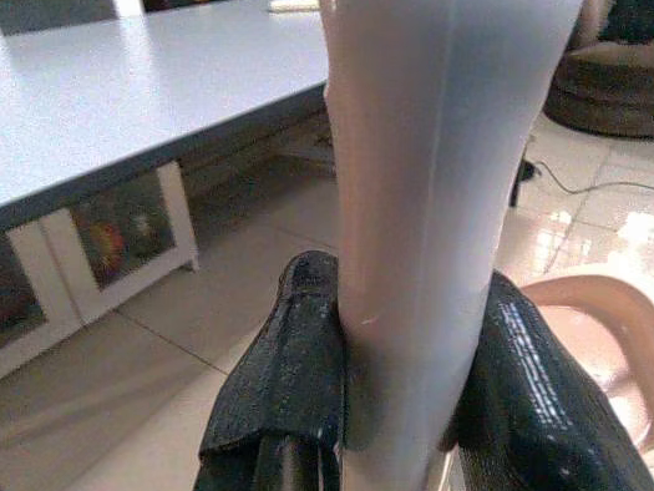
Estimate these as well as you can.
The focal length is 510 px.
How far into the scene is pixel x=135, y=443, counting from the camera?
92.0 centimetres.

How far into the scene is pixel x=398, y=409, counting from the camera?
7.0 centimetres.

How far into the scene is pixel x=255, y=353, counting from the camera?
7.7 centimetres.

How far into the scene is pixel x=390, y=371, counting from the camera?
6.7 centimetres.

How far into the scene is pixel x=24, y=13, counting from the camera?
91.0 centimetres.

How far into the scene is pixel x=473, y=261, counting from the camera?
6.2 centimetres.

